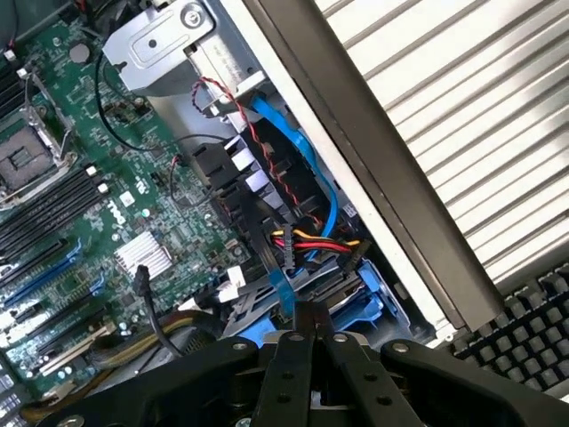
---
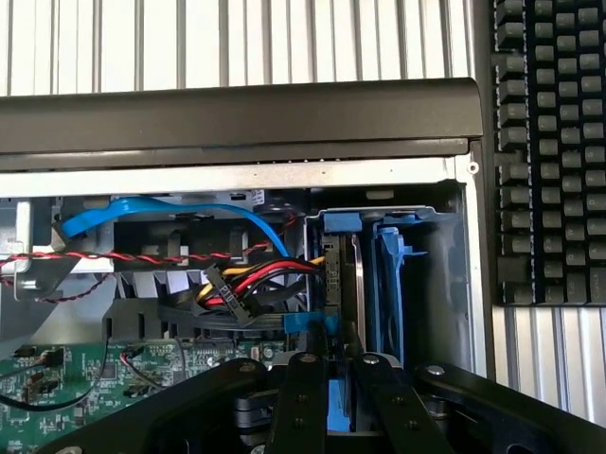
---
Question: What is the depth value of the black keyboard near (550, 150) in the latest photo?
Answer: 28.9 centimeters

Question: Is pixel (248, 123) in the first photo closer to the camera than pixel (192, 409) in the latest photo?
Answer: No

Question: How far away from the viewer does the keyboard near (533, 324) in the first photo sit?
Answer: 35.0 centimeters

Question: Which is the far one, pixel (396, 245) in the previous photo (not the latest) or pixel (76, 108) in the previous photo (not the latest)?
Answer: Pixel (76, 108) in the previous photo (not the latest)

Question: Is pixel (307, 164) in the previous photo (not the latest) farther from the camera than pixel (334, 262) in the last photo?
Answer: Yes

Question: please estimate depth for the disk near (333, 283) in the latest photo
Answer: 17.2 centimeters

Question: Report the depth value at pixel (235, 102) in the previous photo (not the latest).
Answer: 21.1 centimeters

